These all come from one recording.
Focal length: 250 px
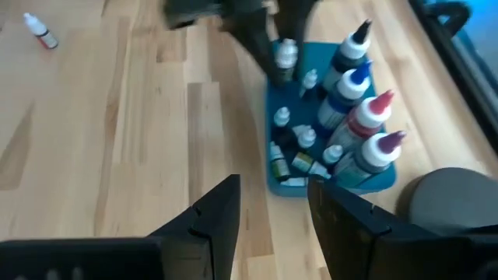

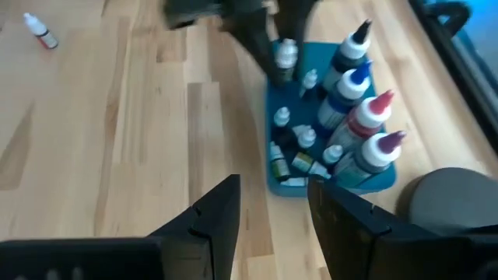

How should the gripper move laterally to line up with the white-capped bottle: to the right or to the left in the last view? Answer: left
